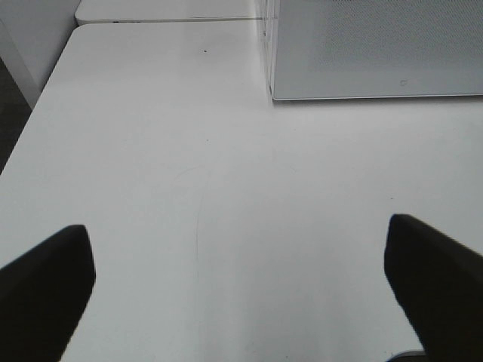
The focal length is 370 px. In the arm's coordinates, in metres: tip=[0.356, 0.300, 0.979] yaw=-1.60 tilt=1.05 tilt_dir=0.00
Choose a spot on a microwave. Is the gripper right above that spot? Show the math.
Microwave: at (377, 44)
Spot straight below the gripper: below the picture
Error right in the picture ≈ 0.166 m
Error up in the picture ≈ 0.354 m
Picture right, in the arm's axes = (cos(yaw), sin(yaw)) = (cos(-1.60), sin(-1.60)) = (-0.029, -1.000)
Picture up, in the arm's axes = (-sin(yaw), cos(yaw)) = (1.000, -0.029)
Move = error right · picture right + error up · picture up = 0.166 · (-0.029, -1.000) + 0.354 · (1.000, -0.029) = (0.349, -0.176) m
New position = tip + move = (0.356, 0.300) + (0.349, -0.176) = (0.705, 0.124) m
Length of the move = √(0.349² + (-0.176)²) = 0.391 m
Lined up (within 0.02 m)? 0.391 ≥ 0.02, so no
